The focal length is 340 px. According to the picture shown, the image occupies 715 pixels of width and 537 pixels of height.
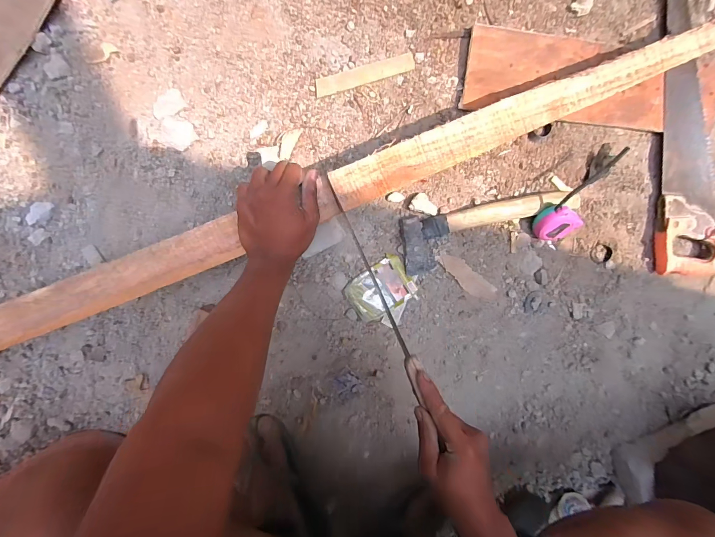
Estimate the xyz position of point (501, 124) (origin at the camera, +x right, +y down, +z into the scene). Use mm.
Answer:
(201, -200, 467)

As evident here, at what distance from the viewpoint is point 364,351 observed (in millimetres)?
607

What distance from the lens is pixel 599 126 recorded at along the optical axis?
0.583 meters

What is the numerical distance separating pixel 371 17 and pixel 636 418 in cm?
89.5

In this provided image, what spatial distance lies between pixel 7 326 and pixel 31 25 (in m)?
0.425

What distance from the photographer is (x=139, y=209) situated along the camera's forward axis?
0.539 metres

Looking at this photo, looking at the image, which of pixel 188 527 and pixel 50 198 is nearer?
pixel 188 527

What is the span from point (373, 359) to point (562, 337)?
14.56 inches

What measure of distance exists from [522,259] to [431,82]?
34.7 centimetres

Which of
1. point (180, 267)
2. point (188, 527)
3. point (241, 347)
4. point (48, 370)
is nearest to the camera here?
point (188, 527)

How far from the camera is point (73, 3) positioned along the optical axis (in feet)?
1.632

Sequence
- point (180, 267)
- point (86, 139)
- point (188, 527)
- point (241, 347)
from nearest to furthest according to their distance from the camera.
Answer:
point (188, 527)
point (241, 347)
point (180, 267)
point (86, 139)

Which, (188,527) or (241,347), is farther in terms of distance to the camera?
(241,347)

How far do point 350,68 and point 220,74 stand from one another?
8.05 inches

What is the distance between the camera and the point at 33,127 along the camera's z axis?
0.517 metres

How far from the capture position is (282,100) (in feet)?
1.769

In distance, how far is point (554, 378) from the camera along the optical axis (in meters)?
0.655

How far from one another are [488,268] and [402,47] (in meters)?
0.400

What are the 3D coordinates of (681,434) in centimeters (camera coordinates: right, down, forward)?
(63.0, 32.1, 65.3)

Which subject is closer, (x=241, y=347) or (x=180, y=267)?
(x=241, y=347)

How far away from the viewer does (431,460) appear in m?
0.362

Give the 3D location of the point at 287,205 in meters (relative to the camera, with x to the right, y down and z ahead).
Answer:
(-0.085, -0.076, 0.408)

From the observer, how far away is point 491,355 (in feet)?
2.092
